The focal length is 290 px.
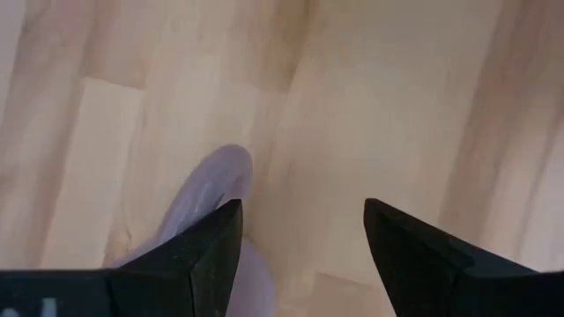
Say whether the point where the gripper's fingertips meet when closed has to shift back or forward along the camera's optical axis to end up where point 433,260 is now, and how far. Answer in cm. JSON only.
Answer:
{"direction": "back", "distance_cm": 4.3}

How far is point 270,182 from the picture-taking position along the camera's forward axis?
18.2 centimetres

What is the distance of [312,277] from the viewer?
182 mm

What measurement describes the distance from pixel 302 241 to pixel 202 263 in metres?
0.125

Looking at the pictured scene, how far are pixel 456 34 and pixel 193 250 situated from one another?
19.4cm

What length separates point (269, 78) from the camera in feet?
0.592

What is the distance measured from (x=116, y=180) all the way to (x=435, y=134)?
206 millimetres

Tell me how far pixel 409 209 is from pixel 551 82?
114mm

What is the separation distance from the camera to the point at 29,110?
190mm

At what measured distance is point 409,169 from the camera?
177 mm

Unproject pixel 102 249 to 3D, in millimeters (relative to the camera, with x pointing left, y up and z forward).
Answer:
(118, -59, 189)

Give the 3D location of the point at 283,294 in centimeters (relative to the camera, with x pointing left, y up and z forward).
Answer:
(-0.2, -8.6, 18.3)

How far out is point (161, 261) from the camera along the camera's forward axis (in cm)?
6.1

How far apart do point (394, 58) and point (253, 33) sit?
0.089 metres

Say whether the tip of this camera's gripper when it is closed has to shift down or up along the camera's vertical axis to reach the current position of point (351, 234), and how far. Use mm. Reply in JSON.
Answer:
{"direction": "down", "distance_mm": 28}

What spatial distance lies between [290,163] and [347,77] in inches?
2.54

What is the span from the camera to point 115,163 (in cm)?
18.7

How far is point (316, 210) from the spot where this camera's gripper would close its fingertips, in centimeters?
7.4

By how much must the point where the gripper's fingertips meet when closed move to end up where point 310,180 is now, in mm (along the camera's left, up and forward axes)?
(-9, 6, 71)

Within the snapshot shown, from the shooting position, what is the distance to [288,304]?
0.183 metres

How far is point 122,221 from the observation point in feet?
0.615

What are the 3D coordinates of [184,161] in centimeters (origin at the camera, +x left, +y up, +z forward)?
(6.2, -0.1, 18.4)
